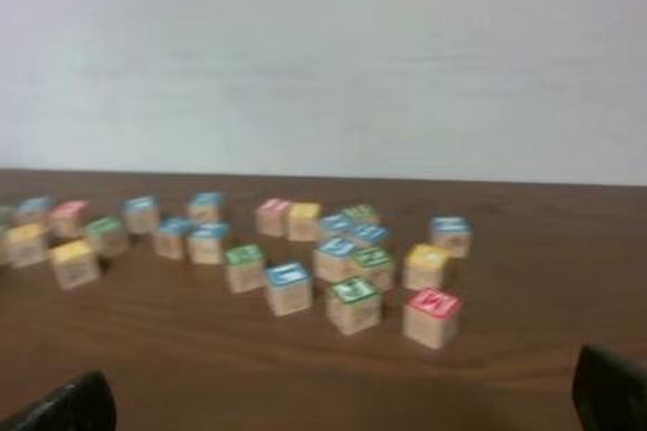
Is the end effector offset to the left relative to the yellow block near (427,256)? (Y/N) Y
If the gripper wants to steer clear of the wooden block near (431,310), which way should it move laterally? left
